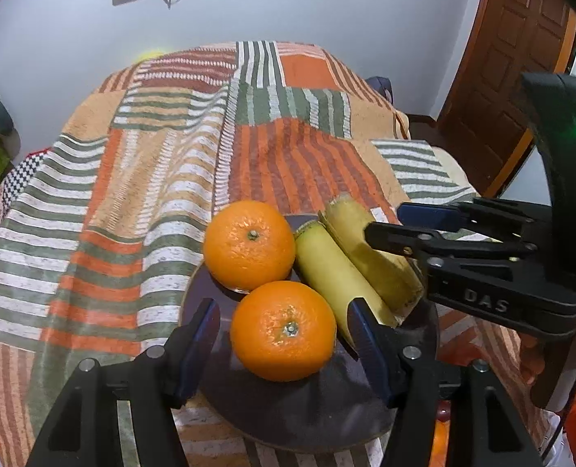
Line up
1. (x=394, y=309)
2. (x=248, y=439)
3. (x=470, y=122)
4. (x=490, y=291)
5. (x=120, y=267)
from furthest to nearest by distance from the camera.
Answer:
(x=470, y=122) > (x=120, y=267) > (x=394, y=309) > (x=248, y=439) > (x=490, y=291)

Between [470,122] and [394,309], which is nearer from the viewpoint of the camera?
[394,309]

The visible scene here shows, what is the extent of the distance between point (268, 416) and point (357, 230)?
14.7 centimetres

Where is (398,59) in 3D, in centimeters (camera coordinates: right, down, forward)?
(76.3, -120.0, 129.8)

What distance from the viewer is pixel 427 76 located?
1470 mm

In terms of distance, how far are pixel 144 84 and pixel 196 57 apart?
0.148m

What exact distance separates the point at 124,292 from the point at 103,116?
29.5cm

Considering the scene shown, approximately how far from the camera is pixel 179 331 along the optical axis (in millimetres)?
84

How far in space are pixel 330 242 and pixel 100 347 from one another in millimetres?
204

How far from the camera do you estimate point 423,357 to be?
6.7 centimetres

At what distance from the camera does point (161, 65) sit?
0.361 meters

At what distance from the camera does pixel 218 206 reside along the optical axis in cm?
24.0

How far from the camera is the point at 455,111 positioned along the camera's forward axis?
154.8 cm

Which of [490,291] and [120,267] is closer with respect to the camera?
[490,291]

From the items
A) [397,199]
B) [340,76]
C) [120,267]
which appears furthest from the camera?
[340,76]

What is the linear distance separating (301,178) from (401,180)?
0.437 ft

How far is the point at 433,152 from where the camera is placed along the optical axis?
363 millimetres

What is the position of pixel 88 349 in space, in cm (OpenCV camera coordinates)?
(-15.7, 9.1, 13.5)

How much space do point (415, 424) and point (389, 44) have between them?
182.4 centimetres

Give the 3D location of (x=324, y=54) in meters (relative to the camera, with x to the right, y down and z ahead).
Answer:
(0.097, -0.470, 0.532)

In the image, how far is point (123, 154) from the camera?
278 mm

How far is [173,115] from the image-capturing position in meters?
0.330

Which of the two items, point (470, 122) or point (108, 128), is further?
point (470, 122)
